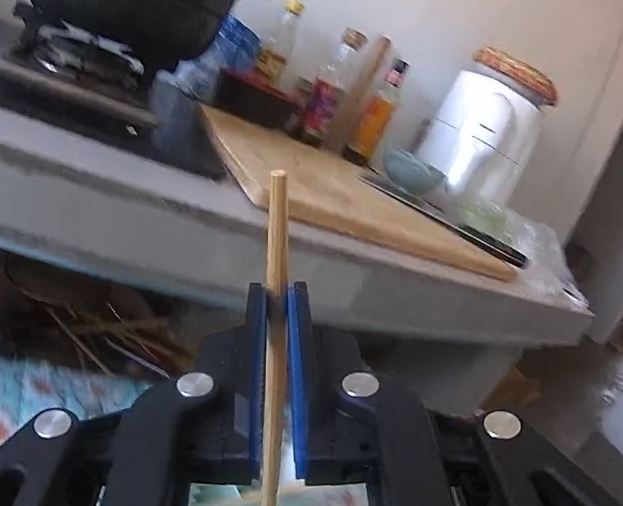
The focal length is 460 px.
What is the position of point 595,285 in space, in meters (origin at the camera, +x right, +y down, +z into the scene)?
(3.101, 0.465, 4.299)

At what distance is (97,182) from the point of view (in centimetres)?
30.4

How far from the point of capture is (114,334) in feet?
2.008

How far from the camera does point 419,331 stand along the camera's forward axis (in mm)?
532

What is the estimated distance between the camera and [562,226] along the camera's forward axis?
154.2cm

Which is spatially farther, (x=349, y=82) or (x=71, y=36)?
(x=349, y=82)

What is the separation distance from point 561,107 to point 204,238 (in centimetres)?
133.8

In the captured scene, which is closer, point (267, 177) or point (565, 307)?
point (267, 177)

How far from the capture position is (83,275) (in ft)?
2.122

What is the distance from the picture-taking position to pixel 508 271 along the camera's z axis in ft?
2.025

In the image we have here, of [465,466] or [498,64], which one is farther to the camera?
[498,64]

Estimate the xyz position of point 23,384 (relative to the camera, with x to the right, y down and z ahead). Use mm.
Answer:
(-308, 157, 414)

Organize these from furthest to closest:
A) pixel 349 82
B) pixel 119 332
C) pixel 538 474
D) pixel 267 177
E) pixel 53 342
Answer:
1. pixel 349 82
2. pixel 119 332
3. pixel 53 342
4. pixel 267 177
5. pixel 538 474

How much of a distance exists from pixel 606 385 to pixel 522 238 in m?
3.233

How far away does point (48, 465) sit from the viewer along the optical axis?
0.187 feet

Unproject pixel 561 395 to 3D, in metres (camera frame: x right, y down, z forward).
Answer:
(1.612, 0.972, 2.545)

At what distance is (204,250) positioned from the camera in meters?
0.365

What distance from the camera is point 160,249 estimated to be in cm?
35.0

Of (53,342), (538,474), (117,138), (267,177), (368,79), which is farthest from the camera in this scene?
(368,79)

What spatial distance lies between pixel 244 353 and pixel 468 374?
74.4 cm

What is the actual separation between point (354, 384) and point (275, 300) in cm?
4.6

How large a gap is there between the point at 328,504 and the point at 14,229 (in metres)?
0.441

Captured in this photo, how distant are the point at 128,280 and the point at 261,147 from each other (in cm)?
26.5
